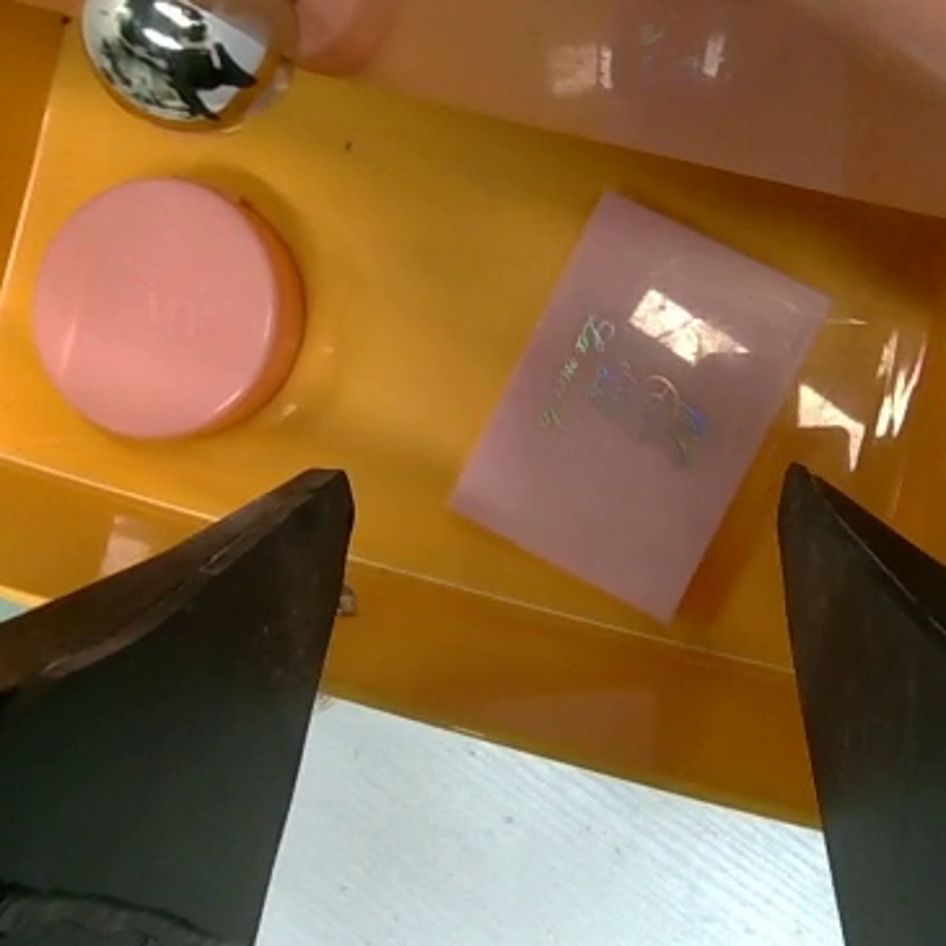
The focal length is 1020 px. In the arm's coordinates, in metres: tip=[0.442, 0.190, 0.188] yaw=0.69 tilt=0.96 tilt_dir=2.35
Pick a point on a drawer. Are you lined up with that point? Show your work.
Drawer: at (553, 654)
Spot straight below the gripper: (606, 484)
Offset right in the picture ≈ -0.009 m
Offset up in the picture ≈ -0.031 m
Picture right, in the arm's axes = (cos(yaw), sin(yaw)) = (cos(0.69), sin(0.69)) = (0.771, 0.637)
Picture up, in the arm's axes = (-sin(yaw), cos(yaw)) = (-0.637, 0.771)
Move = offset right · picture right + offset up · picture up = -0.009 · (0.771, 0.637) + (-0.031) · (-0.637, 0.771) = (0.013, -0.030) m
Goal = tip + move = (0.442, 0.190) + (0.013, -0.030) = (0.455, 0.160) m
Length of the move = √(0.013² + (-0.030)²) = 0.033 m
Lined up (within 0.02 m)? 0.033 ≥ 0.02, so no
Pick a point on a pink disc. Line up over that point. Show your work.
Pink disc: at (164, 307)
Spot straight below the gripper: (606, 484)
Offset right in the picture ≈ -0.091 m
Offset up in the picture ≈ 0.035 m
Picture right, in the arm's axes = (cos(yaw), sin(yaw)) = (cos(0.69), sin(0.69)) = (0.771, 0.637)
Picture up, in the arm's axes = (-sin(yaw), cos(yaw)) = (-0.637, 0.771)
Move = offset right · picture right + offset up · picture up = -0.091 · (0.771, 0.637) + 0.035 · (-0.637, 0.771) = (-0.092, -0.031) m
Goal = tip + move = (0.442, 0.190) + (-0.092, -0.031) = (0.350, 0.159) m
Length of the move = √((-0.092)² + (-0.031)²) = 0.097 m
Lined up before the move (within 0.02 m)? 0.097 ≥ 0.02, so no
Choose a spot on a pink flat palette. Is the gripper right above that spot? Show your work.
Pink flat palette: at (644, 392)
Spot straight below the gripper: (606, 484)
Offset right in the picture ≈ 0.007 m
Offset up in the picture ≈ 0.018 m
Picture right, in the arm's axes = (cos(yaw), sin(yaw)) = (cos(0.69), sin(0.69)) = (0.771, 0.637)
Picture up, in the arm's axes = (-sin(yaw), cos(yaw)) = (-0.637, 0.771)
Move = offset right · picture right + offset up · picture up = 0.007 · (0.771, 0.637) + 0.018 · (-0.637, 0.771) = (-0.006, 0.018) m
Goal = tip + move = (0.442, 0.190) + (-0.006, 0.018) = (0.436, 0.208) m
Length of the move = √((-0.006)² + 0.018²) = 0.019 m
Lined up (within 0.02 m)? 0.019 < 0.02, so yes
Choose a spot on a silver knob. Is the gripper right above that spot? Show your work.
Silver knob: at (185, 37)
Spot straight below the gripper: (606, 484)
Offset right in the picture ≈ -0.033 m
Offset up in the picture ≈ 0.049 m
Picture right, in the arm's axes = (cos(yaw), sin(yaw)) = (cos(0.69), sin(0.69)) = (0.771, 0.637)
Picture up, in the arm's axes = (-sin(yaw), cos(yaw)) = (-0.637, 0.771)
Move = offset right · picture right + offset up · picture up = -0.033 · (0.771, 0.637) + 0.049 · (-0.637, 0.771) = (-0.057, 0.017) m
Goal = tip + move = (0.442, 0.190) + (-0.057, 0.017) = (0.385, 0.207) m
Length of the move = √((-0.057)² + 0.017²) = 0.059 m
Lined up (within 0.02 m)? 0.059 ≥ 0.02, so no
